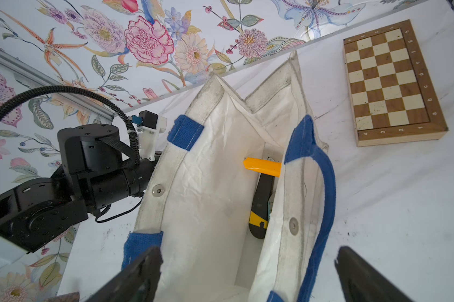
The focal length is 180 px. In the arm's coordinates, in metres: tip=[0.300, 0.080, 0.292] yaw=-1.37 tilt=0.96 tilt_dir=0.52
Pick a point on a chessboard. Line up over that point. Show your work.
Chessboard: pixel (395, 103)
Spot straight below the gripper: (284, 253)
Gap right in the image ~ 0.178 m
Gap up in the image ~ 0.225 m
Image right, in the arm's axes = (cos(yaw), sin(yaw)) = (cos(-1.37), sin(-1.37)) = (0.199, -0.980)
Image up, in the arm's axes = (-sin(yaw), cos(yaw)) = (0.980, 0.199)
Move = gap right * image right + gap up * image up = 0.178 * (0.199, -0.980) + 0.225 * (0.980, 0.199) = (0.256, -0.130) m
New position = tip + move = (0.300, 0.080) + (0.256, -0.130) = (0.556, -0.050) m
Length of the move = sqrt(0.256**2 + (-0.130)**2) = 0.287 m
Lined up already (within 0.02 m)? 0.287 >= 0.02, so no
